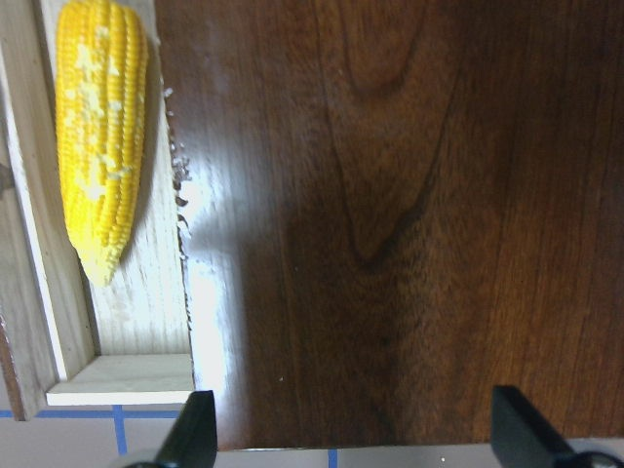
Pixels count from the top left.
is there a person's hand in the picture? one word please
no
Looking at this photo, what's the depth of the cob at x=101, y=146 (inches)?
10.8 inches
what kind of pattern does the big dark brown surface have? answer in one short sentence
it has a wood grain pattern with darker curving lines.
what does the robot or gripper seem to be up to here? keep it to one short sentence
it might be about to pick up the corn or have just put it down, but it's hard to tell from one photo.
